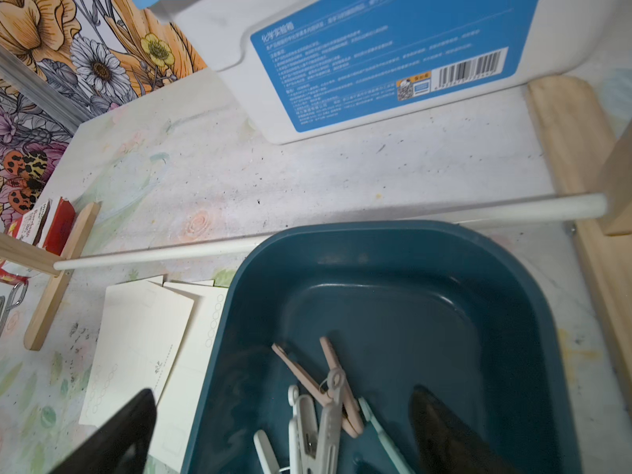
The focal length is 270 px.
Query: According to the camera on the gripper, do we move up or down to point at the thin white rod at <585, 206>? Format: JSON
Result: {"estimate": "up"}
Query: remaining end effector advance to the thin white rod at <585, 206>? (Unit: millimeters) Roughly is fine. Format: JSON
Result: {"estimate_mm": 85}
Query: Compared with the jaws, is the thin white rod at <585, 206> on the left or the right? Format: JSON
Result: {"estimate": "right"}
